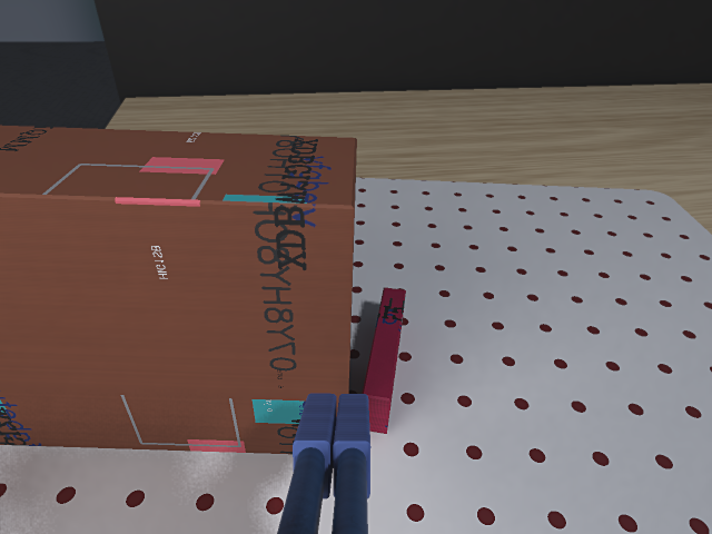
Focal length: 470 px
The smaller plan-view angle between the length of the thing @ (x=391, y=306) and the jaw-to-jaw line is 81 degrees.
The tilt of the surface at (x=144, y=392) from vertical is 0 degrees.
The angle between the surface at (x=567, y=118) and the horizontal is 0 degrees.
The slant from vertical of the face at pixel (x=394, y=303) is 90 degrees.
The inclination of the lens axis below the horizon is 36 degrees.
